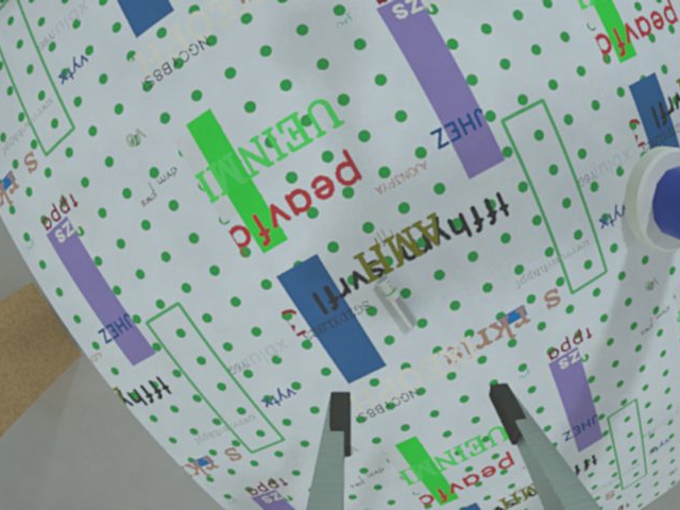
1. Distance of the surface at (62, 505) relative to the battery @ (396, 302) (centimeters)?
Around 237.7 cm, point to point.
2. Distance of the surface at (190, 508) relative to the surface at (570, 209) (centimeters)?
Around 190.0 cm, point to point.
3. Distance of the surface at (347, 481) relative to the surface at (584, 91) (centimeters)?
Around 40.4 cm, point to point.
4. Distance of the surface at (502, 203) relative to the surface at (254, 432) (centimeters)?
Around 28.7 cm, point to point.
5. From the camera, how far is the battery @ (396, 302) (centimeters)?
I'd say 30.6 cm.
